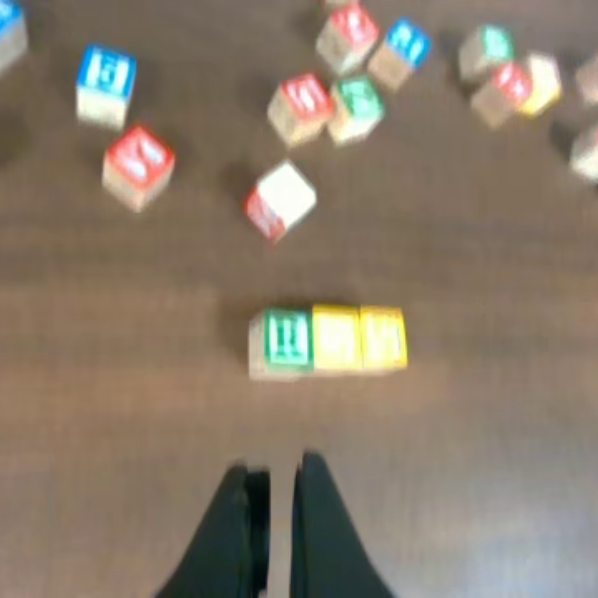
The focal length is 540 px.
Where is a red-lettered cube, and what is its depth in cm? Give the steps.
Pixel: (140, 158)
Edge pixels: (112, 193), (162, 143)
Size in the image = √((162 − 112)² + (193 − 143)²) = 71 px
Actual size ≈ 4.4 cm
Depth = focal length × actual size / size in the image = 540 × 4.4 / 71 = 33.5 cm
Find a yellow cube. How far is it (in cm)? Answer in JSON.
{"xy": [384, 348], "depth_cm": 32.4}
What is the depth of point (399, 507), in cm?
32.9
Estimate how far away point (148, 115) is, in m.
0.357
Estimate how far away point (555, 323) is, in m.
0.411
